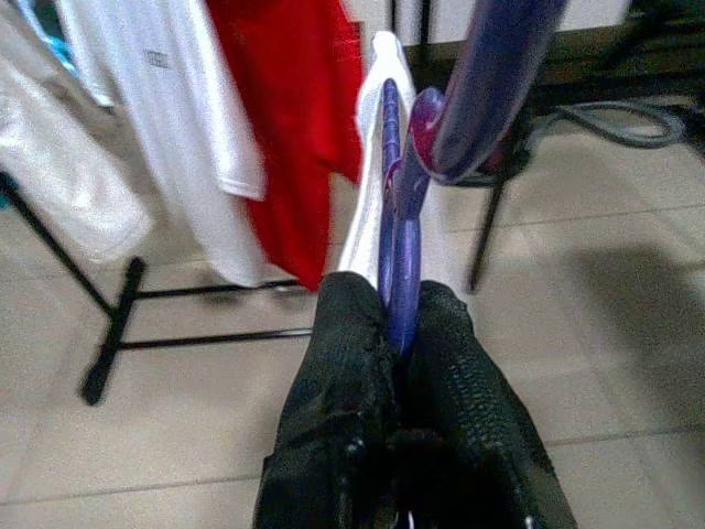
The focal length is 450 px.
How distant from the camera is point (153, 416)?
833 mm

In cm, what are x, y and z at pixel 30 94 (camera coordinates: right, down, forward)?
(-35.5, -18.1, 48.2)

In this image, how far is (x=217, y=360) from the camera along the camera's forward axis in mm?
888

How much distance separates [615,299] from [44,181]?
98.9 cm

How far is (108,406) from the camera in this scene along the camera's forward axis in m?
0.85

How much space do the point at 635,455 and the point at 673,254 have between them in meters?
0.45

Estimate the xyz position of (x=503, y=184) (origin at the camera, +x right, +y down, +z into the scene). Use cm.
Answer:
(24.4, -12.5, 73.4)

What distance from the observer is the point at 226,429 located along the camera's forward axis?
80.6 cm

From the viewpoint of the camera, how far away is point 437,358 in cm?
6.6

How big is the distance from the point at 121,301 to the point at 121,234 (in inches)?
17.51

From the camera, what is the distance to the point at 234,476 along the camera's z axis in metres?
0.76

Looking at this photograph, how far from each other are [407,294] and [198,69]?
1.500 feet

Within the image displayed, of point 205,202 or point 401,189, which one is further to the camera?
point 205,202

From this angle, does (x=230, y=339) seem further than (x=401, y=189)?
Yes

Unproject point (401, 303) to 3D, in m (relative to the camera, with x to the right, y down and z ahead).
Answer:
(0.007, 0.007, 0.073)

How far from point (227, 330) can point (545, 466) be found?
929 millimetres

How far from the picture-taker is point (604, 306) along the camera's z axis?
2.950 ft

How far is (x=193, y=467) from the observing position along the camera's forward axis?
2.534ft

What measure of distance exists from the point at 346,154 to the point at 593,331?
0.65 meters

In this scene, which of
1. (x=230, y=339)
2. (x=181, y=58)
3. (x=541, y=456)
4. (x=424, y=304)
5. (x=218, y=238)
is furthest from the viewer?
(x=230, y=339)

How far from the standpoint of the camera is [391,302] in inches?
2.91

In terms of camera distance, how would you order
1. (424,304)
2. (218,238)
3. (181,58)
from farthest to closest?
(218,238) > (181,58) > (424,304)

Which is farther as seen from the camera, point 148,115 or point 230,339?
point 230,339
